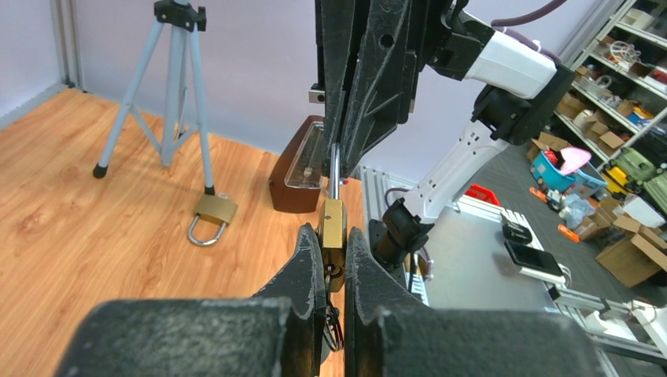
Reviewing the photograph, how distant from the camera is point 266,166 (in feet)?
2.63

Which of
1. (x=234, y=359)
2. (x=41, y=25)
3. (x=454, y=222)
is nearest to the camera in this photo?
(x=234, y=359)

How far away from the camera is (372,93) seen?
0.20 m

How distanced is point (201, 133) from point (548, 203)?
142.64 inches

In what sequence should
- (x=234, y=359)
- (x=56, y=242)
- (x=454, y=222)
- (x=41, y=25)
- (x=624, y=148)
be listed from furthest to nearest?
(x=624, y=148) > (x=454, y=222) > (x=41, y=25) > (x=56, y=242) > (x=234, y=359)

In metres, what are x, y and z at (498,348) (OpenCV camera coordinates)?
(0.015, 0.015, 0.032)

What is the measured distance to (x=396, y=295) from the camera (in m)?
0.08

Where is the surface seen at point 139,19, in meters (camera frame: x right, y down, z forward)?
(-0.422, -0.364, 0.709)

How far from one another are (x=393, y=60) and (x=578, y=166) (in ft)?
13.31

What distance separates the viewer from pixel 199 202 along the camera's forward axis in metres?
0.63

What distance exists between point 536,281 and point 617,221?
2.81 m

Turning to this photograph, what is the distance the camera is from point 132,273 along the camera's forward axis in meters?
0.50

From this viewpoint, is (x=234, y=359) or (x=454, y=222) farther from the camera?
(x=454, y=222)

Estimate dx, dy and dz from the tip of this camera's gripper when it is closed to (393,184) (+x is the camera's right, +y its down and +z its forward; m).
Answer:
(0.153, -0.039, 0.808)

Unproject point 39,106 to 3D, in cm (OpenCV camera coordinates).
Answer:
(-59.8, -17.0, 67.1)

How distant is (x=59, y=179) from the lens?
0.57 m

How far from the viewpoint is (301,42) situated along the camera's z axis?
0.74 metres

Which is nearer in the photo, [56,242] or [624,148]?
[56,242]

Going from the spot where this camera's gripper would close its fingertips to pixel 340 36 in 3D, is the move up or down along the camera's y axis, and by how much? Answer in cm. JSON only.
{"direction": "up", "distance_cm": 10.6}

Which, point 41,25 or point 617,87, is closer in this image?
point 41,25

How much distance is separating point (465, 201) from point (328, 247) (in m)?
1.00

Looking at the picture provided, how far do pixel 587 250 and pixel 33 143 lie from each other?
362.2 cm

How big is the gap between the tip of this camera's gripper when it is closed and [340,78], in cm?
9.1

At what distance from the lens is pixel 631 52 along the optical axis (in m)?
4.06

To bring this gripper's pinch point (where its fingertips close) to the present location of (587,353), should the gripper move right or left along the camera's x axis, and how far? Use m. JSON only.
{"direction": "right", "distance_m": 0.025}

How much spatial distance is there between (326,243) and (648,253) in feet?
11.24

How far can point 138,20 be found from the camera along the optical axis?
2.331 feet
